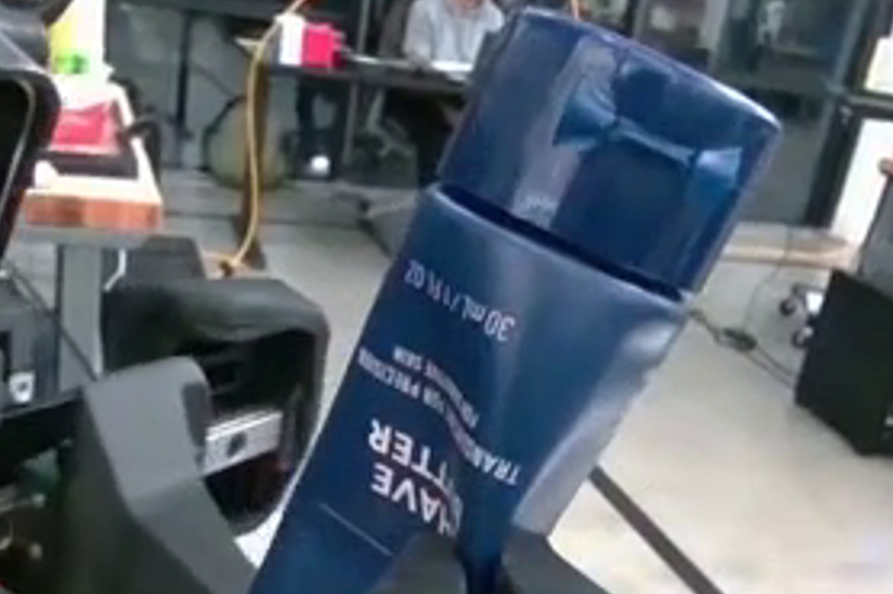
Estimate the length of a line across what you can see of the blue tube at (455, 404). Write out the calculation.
Physical span ≈ 2.7 cm
Edge pixels: (354, 353), (586, 471)
Span in the image = sqrt((586 - 354)^2 + (471 - 353)^2) = 260 px
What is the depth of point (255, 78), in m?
4.43
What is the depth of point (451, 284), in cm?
10.2
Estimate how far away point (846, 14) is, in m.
4.94
